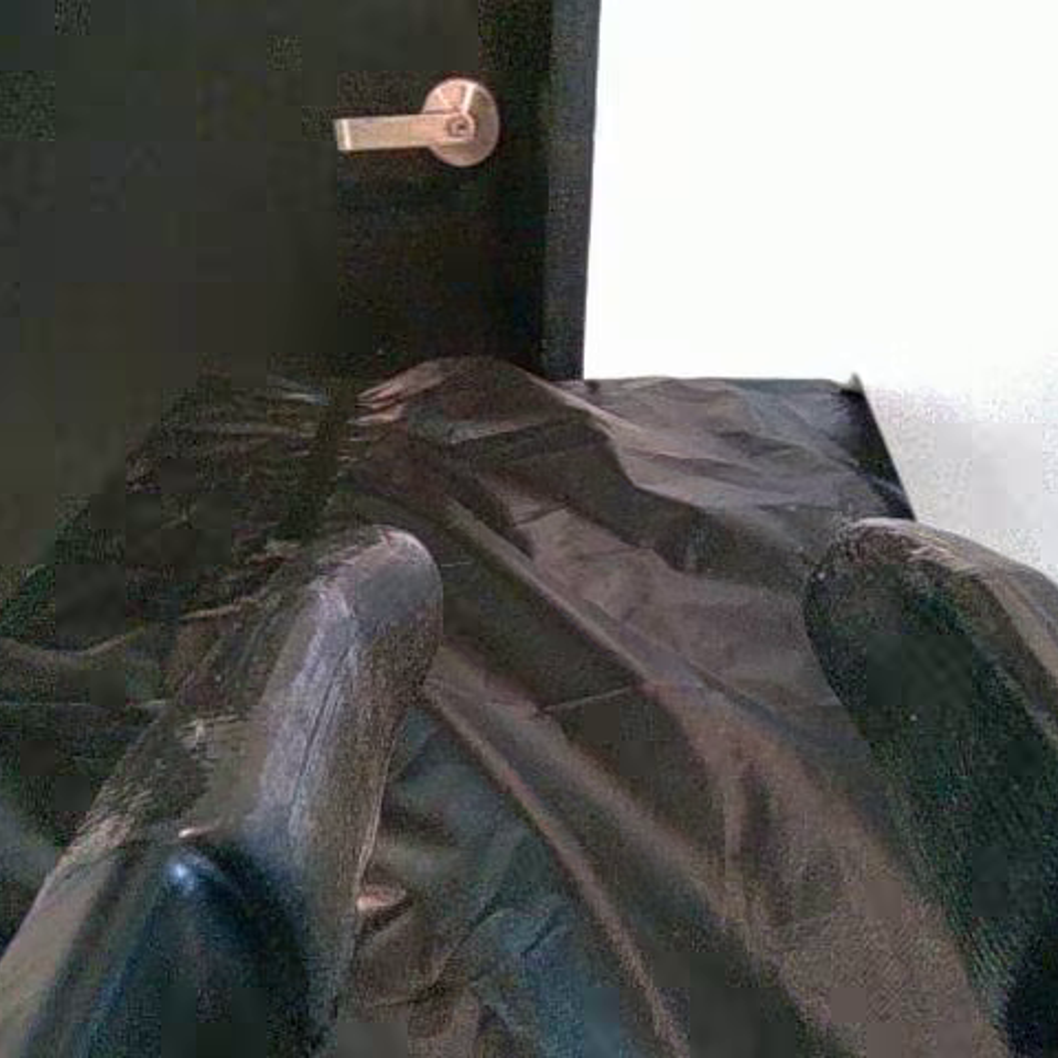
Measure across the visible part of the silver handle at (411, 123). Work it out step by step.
Real span ≈ 13.1 cm
Endpoints: (336, 123), (499, 123)
Span in the image = 499 - 336 = 163 px
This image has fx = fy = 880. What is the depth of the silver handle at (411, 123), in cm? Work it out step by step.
Distance from the camera = focal length * real span / span in the image = 880 * 13.1 / 163 = 70.7 cm
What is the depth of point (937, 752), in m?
0.08
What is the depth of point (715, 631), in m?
0.35
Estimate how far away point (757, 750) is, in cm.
29.2
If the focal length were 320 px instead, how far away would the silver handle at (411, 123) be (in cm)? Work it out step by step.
Distance from the camera = focal length * real span / span in the image = 320 * 13.1 / 163 = 25.7 cm
